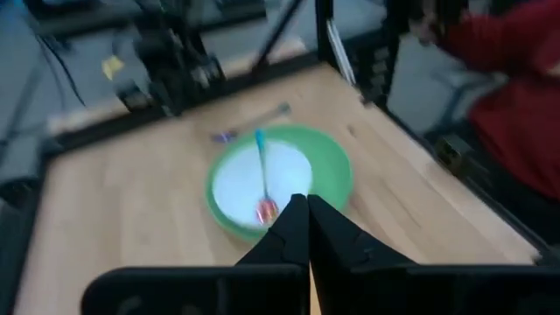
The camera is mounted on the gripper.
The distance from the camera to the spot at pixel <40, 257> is 48 centimetres.
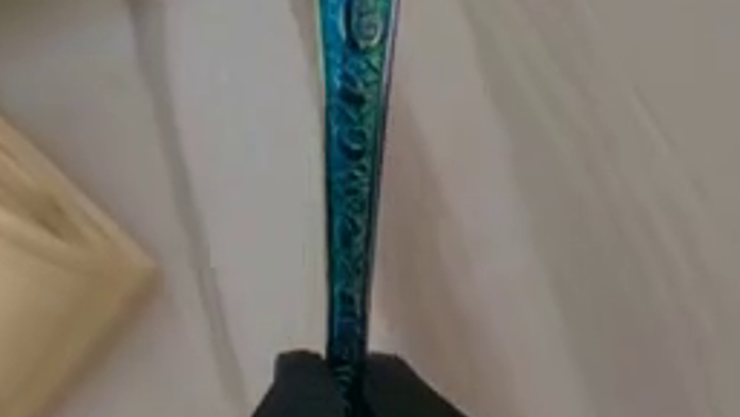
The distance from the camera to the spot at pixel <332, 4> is 9 centimetres.
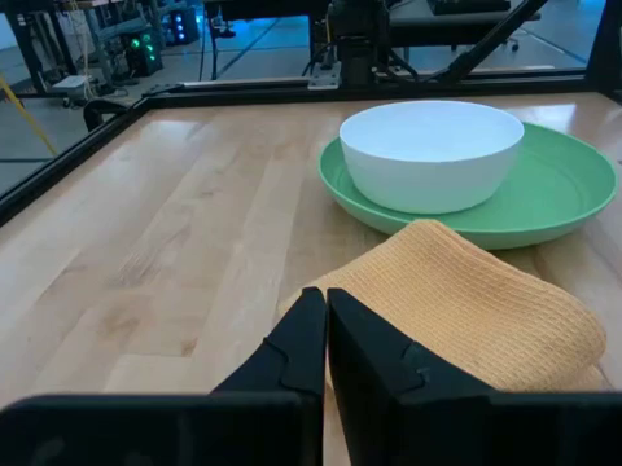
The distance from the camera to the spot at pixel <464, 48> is 103 centimetres.
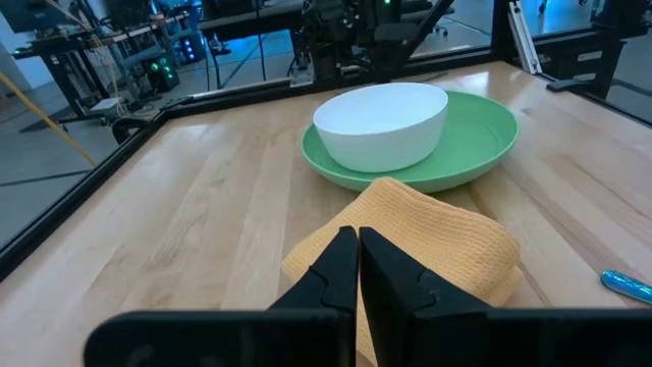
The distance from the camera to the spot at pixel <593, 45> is 68 centimetres.
